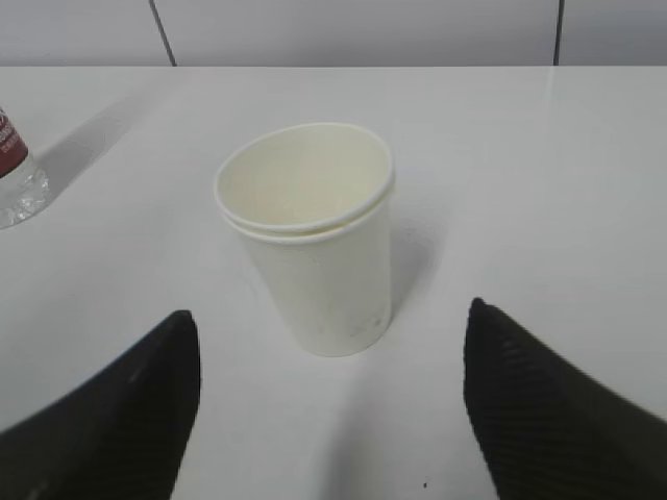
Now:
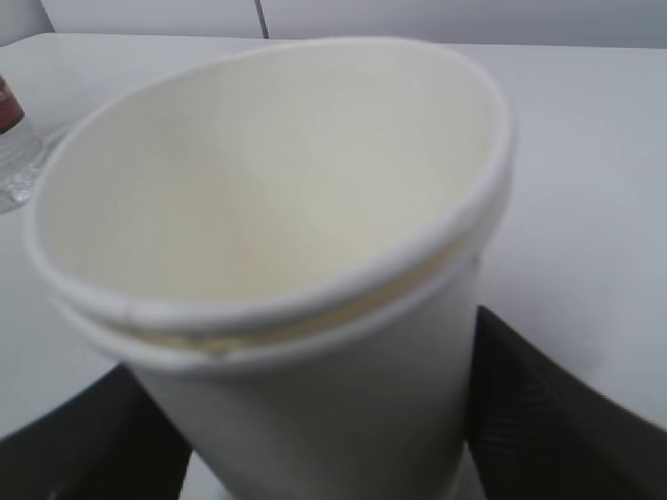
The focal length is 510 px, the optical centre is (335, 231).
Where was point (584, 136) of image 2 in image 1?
[405, 130]
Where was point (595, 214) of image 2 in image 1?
[411, 172]
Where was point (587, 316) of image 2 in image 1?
[407, 219]
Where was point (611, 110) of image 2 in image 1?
[419, 112]
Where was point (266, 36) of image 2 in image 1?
[174, 64]
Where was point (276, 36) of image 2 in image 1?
[183, 64]
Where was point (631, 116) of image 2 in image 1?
[429, 115]
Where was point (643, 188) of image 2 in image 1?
[434, 156]
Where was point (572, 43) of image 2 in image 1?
[399, 64]
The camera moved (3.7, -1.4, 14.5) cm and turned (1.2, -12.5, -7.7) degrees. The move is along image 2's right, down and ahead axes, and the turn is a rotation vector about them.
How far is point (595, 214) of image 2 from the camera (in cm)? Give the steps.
Match in image 1: (411, 172)
Lens distortion: small
Without the rotation = (411, 172) rotated by (-1.2, 12.5, 7.7) degrees = (537, 199)
Shift in x = 537 - 595 = -58 px
Pixels from centre = 537 - 335 = 202 px
Depth = (focal length × move right - pixels from centre × move ahead) / shift = (510 × 3.7 - 202 × 14.5) / (-58) = (1887 - 2929) / (-58) = -1042 / (-58) = 18.0 cm
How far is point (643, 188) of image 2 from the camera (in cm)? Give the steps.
Match in image 1: (434, 156)
Lens distortion: small
Without the rotation = (434, 156) rotated by (-1.2, 12.5, 7.7) degrees = (565, 185)
Shift in x = 565 - 643 = -78 px
Pixels from centre = 565 - 335 = 230 px
Depth = (focal length × move right - pixels from centre × move ahead) / shift = (510 × 3.7 - 230 × 14.5) / (-78) = (1887 - 3335) / (-78) = -1448 / (-78) = 18.6 cm
